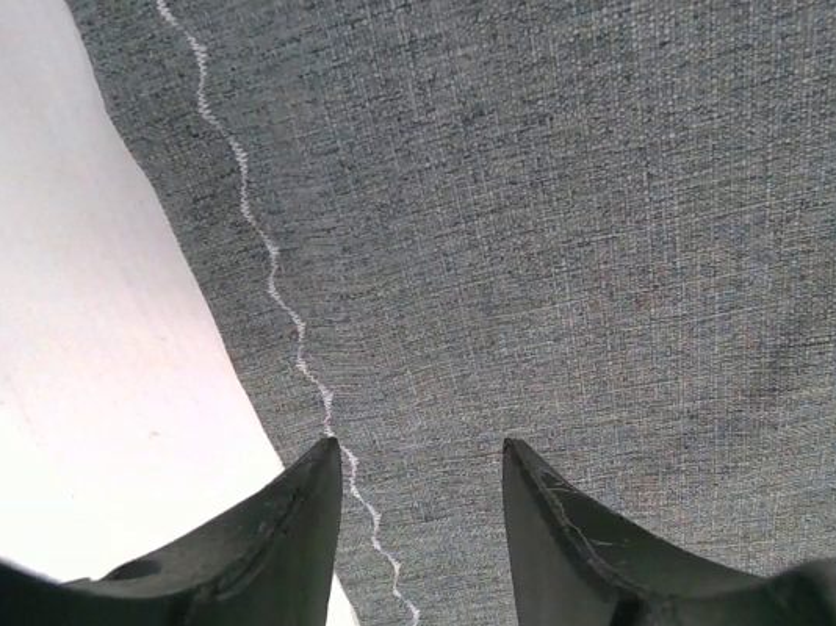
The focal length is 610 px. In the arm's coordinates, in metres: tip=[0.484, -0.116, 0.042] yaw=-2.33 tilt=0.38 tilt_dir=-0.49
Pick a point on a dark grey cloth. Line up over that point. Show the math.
Dark grey cloth: at (614, 235)
Spot straight below the gripper: (430, 401)
Gap right in the image ≈ 0.043 m
Gap up in the image ≈ 0.049 m
Image right, in the arm's axes = (cos(yaw), sin(yaw)) = (cos(-2.33), sin(-2.33)) = (-0.688, -0.725)
Image up, in the arm's axes = (-sin(yaw), cos(yaw)) = (0.725, -0.688)
Move = gap right × image right + gap up × image up = 0.043 × (-0.688, -0.725) + 0.049 × (0.725, -0.688) = (0.006, -0.065) m
Goal = tip + move = (0.484, -0.116) + (0.006, -0.065) = (0.490, -0.181) m
Distance to move = √(0.006² + (-0.065)²) = 0.065 m
Lined up before the move (within 0.02 m)? 0.065 ≥ 0.02, so no
